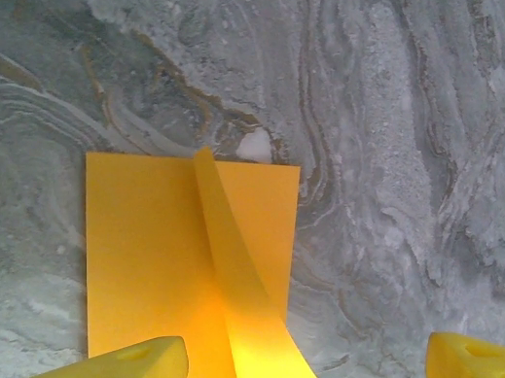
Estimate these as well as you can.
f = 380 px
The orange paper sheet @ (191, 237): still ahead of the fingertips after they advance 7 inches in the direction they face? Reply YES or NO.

NO

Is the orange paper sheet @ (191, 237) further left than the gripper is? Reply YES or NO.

YES

